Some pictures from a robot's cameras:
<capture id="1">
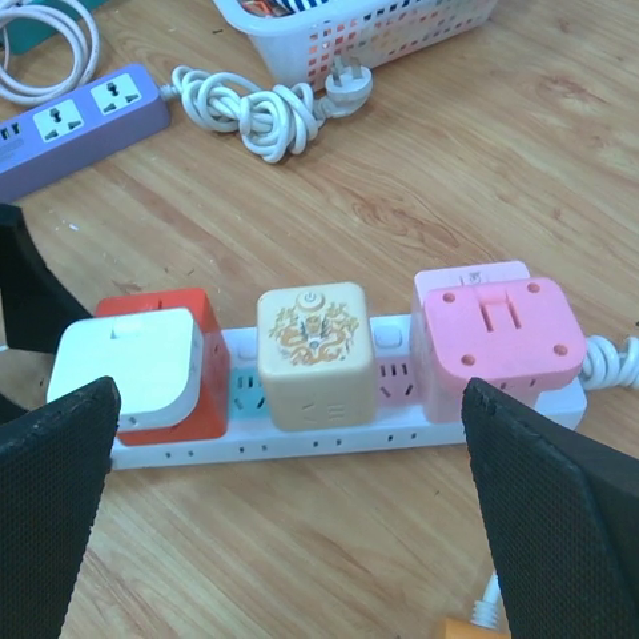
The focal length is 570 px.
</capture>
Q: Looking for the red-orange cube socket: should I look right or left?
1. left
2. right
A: 1
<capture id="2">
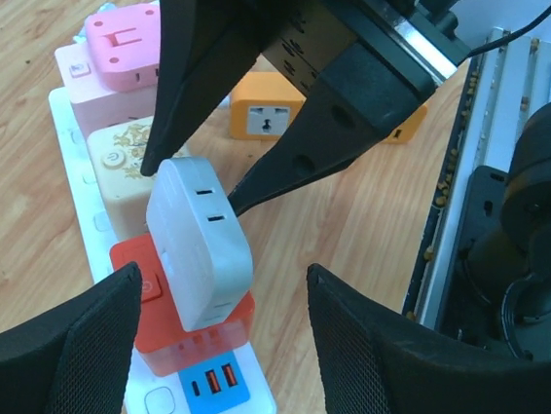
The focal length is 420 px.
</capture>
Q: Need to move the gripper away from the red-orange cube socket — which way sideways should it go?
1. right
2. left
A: 1
